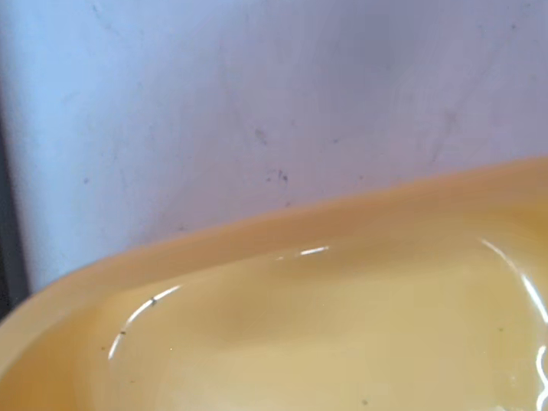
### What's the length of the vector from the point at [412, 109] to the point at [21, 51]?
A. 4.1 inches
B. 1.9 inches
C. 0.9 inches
A.

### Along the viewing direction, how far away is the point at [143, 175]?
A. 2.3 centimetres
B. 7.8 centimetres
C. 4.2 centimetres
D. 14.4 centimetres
D.

